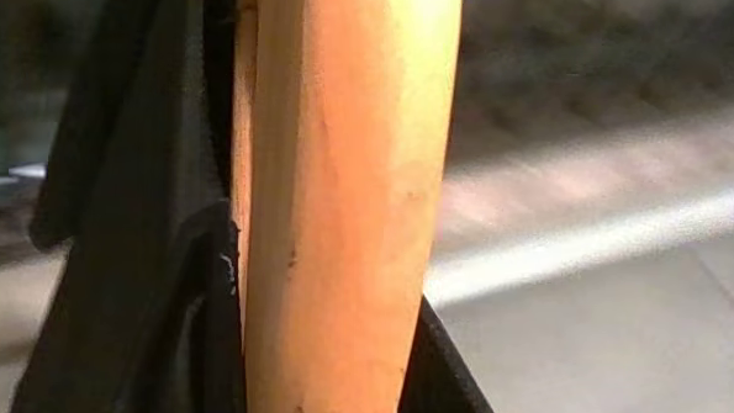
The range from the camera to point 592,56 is 111.0 cm.
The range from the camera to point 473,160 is 113.5 cm.
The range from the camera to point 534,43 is 102.3 cm.
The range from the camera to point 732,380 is 149.6 cm.
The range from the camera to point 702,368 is 149.0 cm.
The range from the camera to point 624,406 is 137.1 cm.
